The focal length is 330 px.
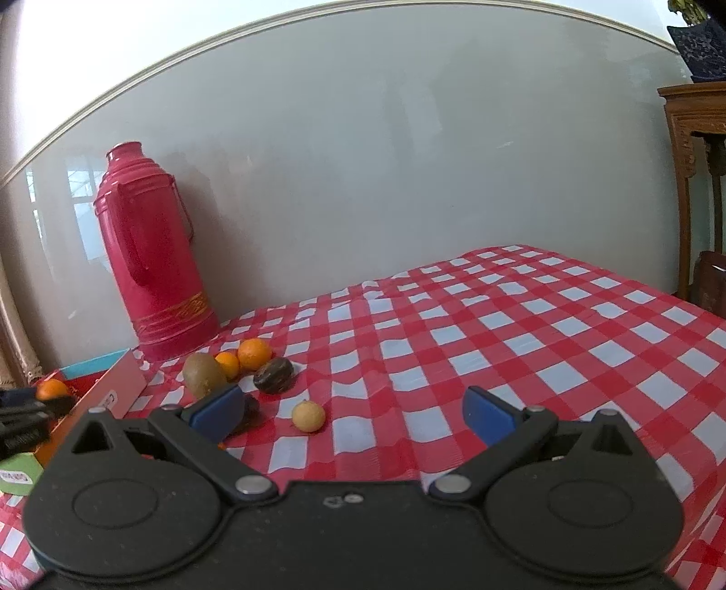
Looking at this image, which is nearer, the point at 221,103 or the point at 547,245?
the point at 221,103

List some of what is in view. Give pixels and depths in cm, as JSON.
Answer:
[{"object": "small yellow fruit", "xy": [308, 415], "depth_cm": 24.1}, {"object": "box", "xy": [106, 386], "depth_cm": 30.7}, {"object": "dark fruit", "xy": [273, 374], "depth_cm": 30.9}, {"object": "tall red thermos", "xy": [154, 253], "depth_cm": 44.0}, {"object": "checked cloth", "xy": [499, 327], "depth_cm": 32.4}, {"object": "kiwi", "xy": [204, 372], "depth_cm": 30.6}]

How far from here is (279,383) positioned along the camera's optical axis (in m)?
0.311

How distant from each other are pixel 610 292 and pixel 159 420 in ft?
1.394

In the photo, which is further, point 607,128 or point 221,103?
point 607,128

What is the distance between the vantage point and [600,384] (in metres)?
0.195

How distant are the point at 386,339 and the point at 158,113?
1.981 ft

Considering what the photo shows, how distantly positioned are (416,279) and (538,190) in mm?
337

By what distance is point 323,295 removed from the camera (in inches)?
23.20

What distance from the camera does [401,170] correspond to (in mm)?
567

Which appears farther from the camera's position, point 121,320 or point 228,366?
point 121,320

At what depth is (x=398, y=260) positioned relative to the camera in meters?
0.615

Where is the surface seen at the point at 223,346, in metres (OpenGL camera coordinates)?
(-0.195, -0.056, -0.474)

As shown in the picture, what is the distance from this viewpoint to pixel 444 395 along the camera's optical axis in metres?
0.250

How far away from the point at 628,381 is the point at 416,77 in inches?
23.21

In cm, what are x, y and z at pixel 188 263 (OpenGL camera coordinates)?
(-27.2, 7.4, -50.0)

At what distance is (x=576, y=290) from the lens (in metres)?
0.347

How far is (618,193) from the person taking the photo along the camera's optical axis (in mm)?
591
